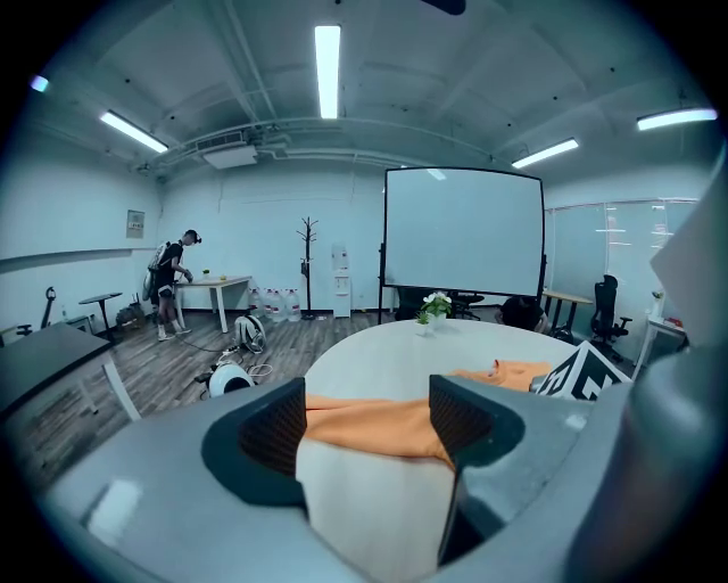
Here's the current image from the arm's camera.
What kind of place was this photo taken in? It is an office-like room with pale walls, a wood-look floor and strip lights on the ceiling.
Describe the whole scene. A gripper with two dark, ridged fingers is held over a pale round table with orange fabric and a small potted plant with white flowers on it. Behind the table are a large whiteboard on a stand, a coat rack and some office chairs. On the left, someone in dark clothes with a device on their head stands at another table.
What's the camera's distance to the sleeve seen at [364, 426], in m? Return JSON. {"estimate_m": 0.23}
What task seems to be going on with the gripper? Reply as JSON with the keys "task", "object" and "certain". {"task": "handling or folding fabric on a table", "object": "orange cloth or garment", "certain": false}
